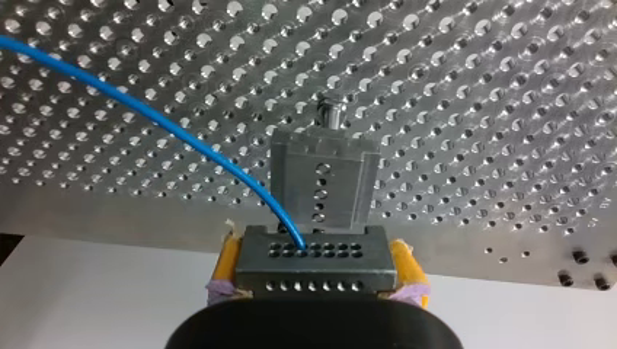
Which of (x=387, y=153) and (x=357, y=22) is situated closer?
(x=357, y=22)

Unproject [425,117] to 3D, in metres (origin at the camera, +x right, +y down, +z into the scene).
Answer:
(0.075, -0.045, 0.285)

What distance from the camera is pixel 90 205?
1.207ft

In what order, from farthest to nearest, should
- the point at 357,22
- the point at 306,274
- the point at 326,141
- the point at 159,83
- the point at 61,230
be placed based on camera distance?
the point at 61,230
the point at 159,83
the point at 357,22
the point at 326,141
the point at 306,274

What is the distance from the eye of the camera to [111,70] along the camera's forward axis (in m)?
0.284

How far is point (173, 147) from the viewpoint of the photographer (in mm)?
319

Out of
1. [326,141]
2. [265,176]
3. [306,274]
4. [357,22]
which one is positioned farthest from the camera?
[265,176]

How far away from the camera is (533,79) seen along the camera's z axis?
0.858 ft

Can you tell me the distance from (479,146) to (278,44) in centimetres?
15.0

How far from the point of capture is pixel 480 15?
241mm

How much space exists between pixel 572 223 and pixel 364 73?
0.201 meters

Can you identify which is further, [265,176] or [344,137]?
[265,176]

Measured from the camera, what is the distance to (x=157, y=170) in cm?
33.6

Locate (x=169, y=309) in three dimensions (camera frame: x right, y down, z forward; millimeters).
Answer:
(-262, 227, 817)

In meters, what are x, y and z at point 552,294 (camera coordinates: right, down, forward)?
(0.510, 0.227, 0.928)

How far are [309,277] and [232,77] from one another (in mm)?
200

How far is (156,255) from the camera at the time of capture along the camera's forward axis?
89.5 cm

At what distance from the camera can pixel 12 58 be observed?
28.5cm

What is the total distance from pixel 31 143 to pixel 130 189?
0.077 m

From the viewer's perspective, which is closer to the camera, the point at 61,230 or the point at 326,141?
the point at 326,141

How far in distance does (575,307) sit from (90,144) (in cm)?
97.5

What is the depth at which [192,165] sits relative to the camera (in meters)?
0.333

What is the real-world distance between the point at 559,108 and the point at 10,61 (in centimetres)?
35.1
